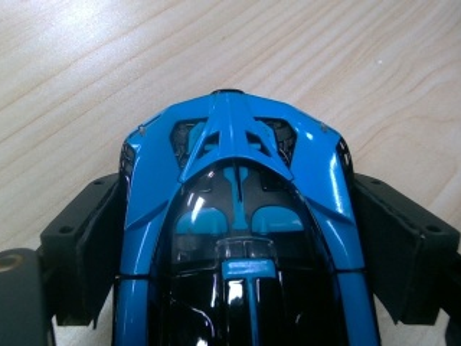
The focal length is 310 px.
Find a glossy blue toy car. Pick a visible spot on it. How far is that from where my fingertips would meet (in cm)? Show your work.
Where the fingertips would meet: at (231, 191), depth ~ 11.2 cm
Glossy blue toy car: at (242, 274), depth ~ 6.8 cm
Forward = object depth - fingertip depth = 6.8 - 11.2 = -4.4 cm
Right of the fingertips ~ -0.2 cm
Down from the fingertips ~ 1.6 cm
Total distance = sqrt(forward**2 + right**2 + down**2) = sqrt((-4.4)**2 + (-0.2)**2 + 1.6**2) = 4.7 cm
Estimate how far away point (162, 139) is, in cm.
8.4
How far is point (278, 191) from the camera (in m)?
0.077
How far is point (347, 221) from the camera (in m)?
0.074
